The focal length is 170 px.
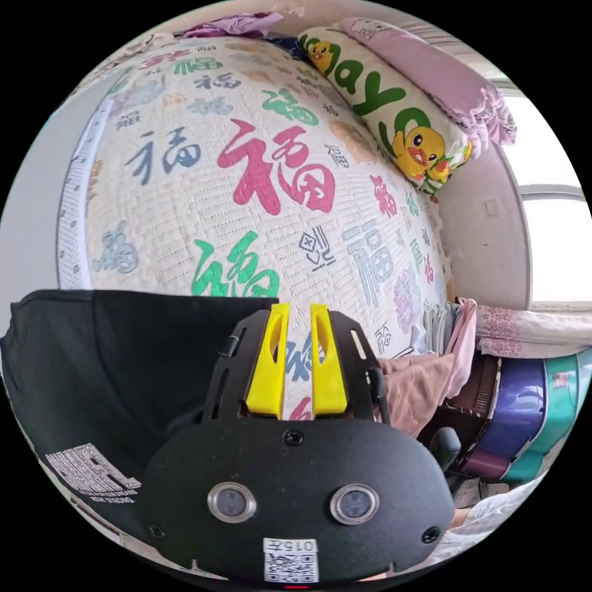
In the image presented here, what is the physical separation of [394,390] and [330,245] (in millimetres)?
285

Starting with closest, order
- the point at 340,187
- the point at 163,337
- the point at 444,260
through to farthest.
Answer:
the point at 163,337, the point at 340,187, the point at 444,260

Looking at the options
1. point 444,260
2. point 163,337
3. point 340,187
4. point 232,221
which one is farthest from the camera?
point 444,260

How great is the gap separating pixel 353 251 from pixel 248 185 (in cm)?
23.3

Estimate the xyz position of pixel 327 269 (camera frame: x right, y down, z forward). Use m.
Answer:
(0.052, -0.056, 0.297)

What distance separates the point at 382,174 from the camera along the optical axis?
1.434 feet

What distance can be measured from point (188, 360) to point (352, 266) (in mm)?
321

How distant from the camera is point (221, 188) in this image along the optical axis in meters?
0.206

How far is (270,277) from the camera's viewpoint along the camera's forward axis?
0.245 m

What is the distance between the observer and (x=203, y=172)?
191mm

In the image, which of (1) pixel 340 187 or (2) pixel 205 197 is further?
(1) pixel 340 187

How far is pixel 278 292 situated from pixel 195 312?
11.8 centimetres

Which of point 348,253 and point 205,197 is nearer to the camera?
point 205,197

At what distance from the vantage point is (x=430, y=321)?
1.742 ft

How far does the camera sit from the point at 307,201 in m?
0.279

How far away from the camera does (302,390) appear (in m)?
0.271

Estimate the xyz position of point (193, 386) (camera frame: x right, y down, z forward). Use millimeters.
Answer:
(-138, 112, 189)

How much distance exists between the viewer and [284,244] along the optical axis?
0.843 feet

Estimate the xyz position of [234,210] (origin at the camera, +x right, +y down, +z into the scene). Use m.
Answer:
(-0.090, -0.130, 0.217)

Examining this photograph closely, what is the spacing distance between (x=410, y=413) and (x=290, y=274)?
1.382ft

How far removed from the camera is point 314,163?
11.47 inches

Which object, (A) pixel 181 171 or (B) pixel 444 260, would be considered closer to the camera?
(A) pixel 181 171

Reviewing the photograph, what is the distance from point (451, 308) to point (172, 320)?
2.680 ft
